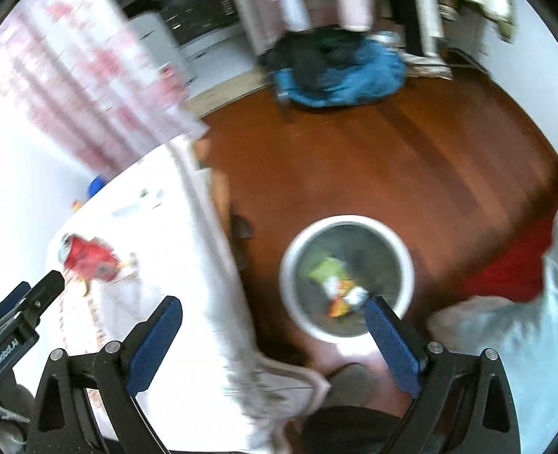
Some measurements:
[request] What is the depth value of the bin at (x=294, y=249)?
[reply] Depth: 44.3cm.
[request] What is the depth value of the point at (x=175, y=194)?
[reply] Depth: 35.4cm.
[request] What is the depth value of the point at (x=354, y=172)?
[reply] Depth: 78.5cm.
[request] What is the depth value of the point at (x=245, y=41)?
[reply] Depth: 150.9cm.
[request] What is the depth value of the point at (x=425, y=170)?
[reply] Depth: 72.3cm.
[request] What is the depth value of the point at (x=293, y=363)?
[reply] Depth: 59.5cm.
